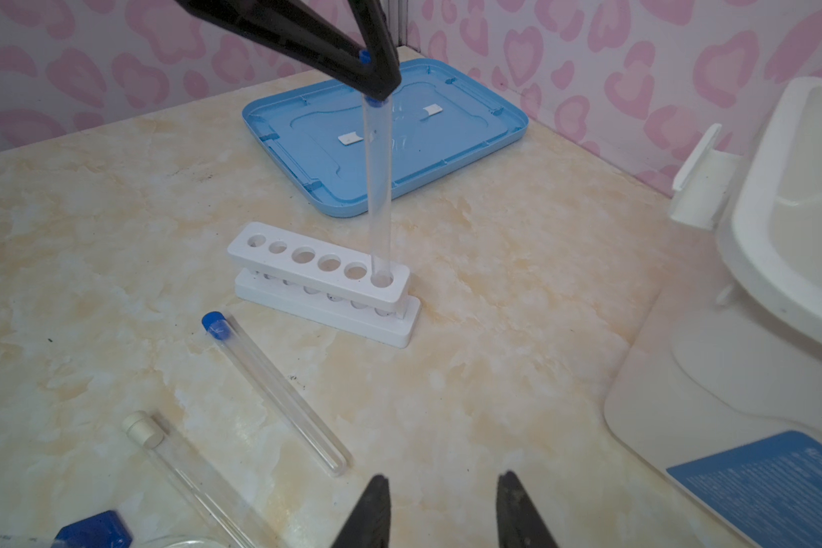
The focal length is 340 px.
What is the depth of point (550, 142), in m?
0.484
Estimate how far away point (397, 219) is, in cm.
36.7
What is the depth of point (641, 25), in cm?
40.2
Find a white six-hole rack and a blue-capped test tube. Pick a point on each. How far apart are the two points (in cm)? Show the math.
White six-hole rack: at (302, 275), depth ≈ 25.3 cm
Blue-capped test tube: at (232, 340), depth ≈ 27.0 cm
Difference in the image plane ≈ 7.9 cm
Depth difference = 27.0 - 25.3 = 1.7 cm
Distance = √(difference in the image plane² + depth difference²) = √(7.9² + 1.7²) = 8.1 cm
